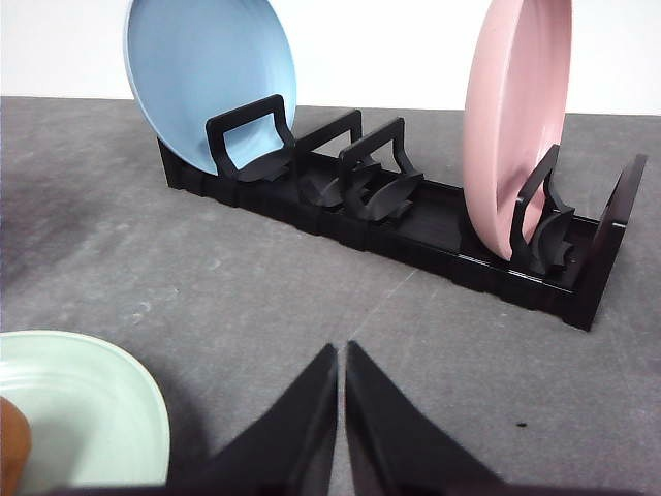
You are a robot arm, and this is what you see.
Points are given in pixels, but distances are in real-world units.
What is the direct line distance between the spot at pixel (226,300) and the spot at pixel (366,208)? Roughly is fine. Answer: 0.13 meters
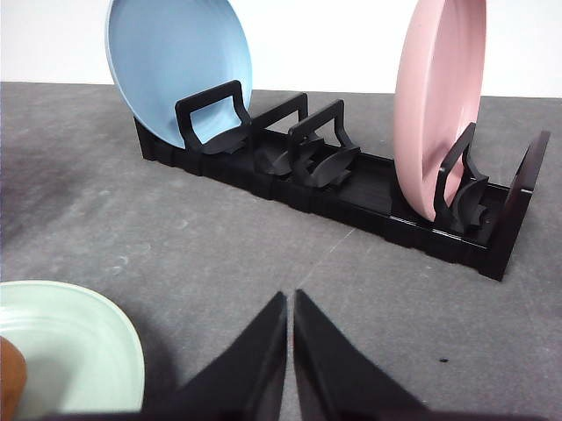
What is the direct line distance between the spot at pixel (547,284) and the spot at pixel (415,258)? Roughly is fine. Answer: 0.09 meters
